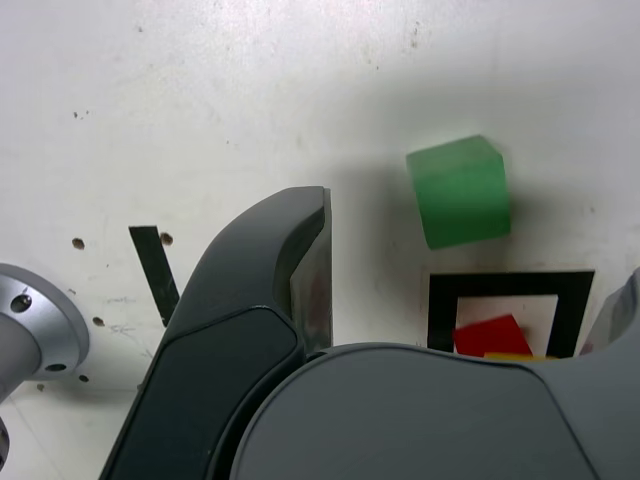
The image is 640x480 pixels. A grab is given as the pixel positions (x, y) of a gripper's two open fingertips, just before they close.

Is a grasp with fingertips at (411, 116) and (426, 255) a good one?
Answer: Yes

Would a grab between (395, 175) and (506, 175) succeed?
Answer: Yes

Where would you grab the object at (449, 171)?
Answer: [[392, 199], [513, 170]]

